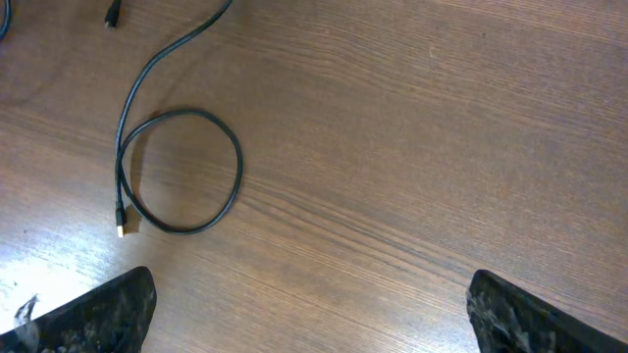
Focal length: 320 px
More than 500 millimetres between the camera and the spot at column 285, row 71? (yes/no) No
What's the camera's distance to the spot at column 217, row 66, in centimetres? About 36.3 centimetres
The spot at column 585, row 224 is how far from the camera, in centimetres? About 30.2 centimetres
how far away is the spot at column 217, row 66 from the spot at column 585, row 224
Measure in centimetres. About 41.2 centimetres
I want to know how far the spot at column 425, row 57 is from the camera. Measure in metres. About 0.330 metres
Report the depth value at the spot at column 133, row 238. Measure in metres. About 0.367 metres
